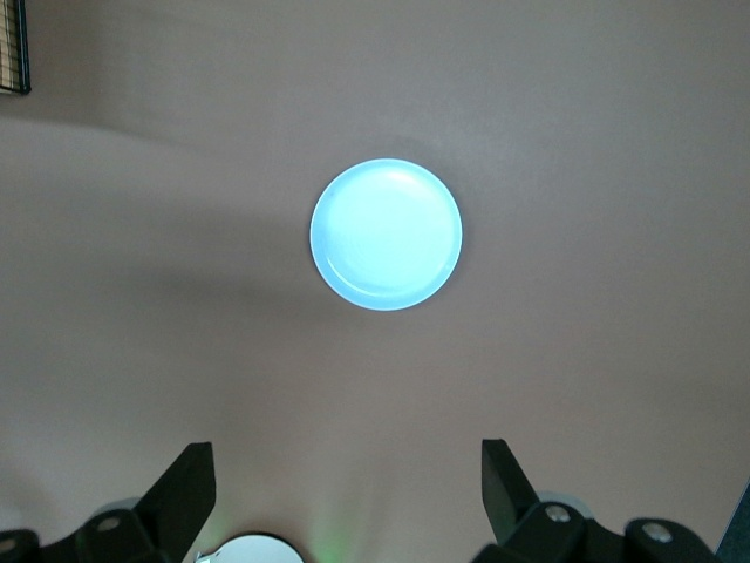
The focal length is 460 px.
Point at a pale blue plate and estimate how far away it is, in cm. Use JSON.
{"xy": [387, 235], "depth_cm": 56.0}
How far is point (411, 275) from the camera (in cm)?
57.2
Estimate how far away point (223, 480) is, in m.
0.64
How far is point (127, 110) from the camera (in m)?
0.53
